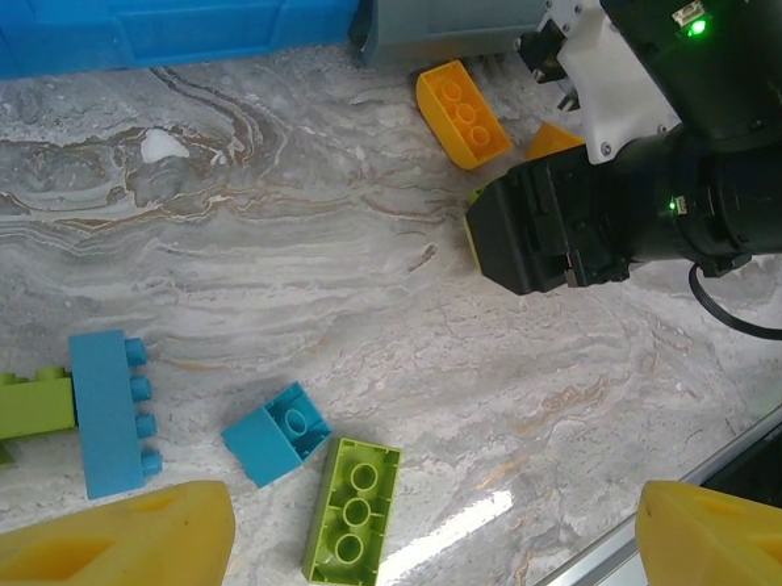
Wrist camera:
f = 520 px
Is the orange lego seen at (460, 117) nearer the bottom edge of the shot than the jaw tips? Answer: No.
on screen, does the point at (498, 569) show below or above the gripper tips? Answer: Below.
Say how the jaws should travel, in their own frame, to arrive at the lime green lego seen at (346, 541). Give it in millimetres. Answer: Left 40 mm, down 125 mm and forward 100 mm.
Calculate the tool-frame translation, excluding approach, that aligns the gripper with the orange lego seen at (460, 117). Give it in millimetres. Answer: Right 16 mm and up 46 mm.
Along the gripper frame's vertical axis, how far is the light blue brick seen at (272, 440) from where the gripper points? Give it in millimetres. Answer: Down 74 mm.
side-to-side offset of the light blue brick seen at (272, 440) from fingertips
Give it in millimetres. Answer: Left 70 mm.
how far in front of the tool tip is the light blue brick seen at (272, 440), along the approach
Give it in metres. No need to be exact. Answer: 0.11 m.
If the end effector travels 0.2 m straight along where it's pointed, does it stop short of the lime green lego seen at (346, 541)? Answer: No.
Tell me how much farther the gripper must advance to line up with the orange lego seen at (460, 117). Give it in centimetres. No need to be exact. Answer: 26 cm.
